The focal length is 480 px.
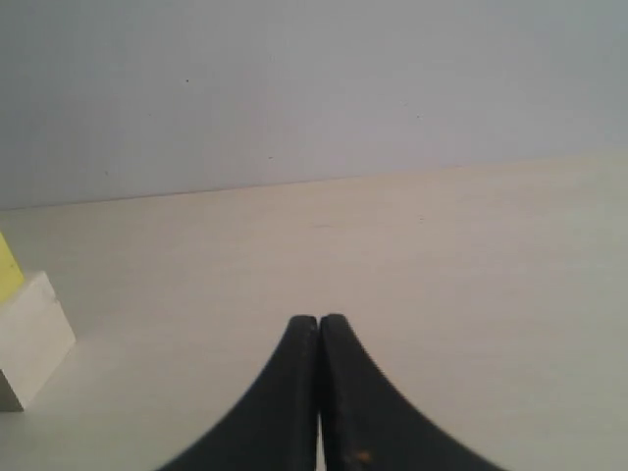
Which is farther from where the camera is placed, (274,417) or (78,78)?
(78,78)

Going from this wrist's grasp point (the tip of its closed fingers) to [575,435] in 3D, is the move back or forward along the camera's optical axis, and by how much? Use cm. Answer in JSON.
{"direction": "forward", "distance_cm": 19.3}

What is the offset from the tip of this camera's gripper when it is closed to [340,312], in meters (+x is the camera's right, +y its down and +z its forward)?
(0.024, 0.055, 0.327)

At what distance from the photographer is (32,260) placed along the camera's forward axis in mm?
608

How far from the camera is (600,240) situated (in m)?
0.50

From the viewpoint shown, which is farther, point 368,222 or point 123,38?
point 123,38

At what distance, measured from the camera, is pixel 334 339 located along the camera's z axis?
10.1cm

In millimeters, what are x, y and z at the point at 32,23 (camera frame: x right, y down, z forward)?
(-365, -253, 637)

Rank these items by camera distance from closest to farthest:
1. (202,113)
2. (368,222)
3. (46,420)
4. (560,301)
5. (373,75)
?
(46,420)
(560,301)
(368,222)
(373,75)
(202,113)

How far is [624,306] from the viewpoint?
41.0cm

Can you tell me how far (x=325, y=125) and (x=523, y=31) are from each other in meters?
0.27

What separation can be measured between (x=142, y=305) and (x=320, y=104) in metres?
0.35

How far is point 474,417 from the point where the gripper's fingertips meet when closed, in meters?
0.26

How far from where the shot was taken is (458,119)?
2.158ft

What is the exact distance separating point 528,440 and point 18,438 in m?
0.36

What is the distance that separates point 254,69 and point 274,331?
36.7 cm

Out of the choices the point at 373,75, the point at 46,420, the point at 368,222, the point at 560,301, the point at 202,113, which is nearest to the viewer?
the point at 46,420

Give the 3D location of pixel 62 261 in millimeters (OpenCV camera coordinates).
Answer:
(-306, 55, 597)

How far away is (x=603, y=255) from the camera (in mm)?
476

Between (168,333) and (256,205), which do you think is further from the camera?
(256,205)

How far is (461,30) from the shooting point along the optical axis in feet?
1.98

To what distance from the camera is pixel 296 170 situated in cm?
71.4

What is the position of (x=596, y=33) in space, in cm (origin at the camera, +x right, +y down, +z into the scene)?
(34.4, -22.2, 59.3)

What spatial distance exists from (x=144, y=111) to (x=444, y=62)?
1.354 feet

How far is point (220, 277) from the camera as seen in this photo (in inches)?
20.64

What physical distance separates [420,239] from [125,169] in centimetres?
45.7

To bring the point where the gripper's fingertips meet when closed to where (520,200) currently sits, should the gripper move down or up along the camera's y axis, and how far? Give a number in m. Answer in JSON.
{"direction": "up", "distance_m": 0.053}
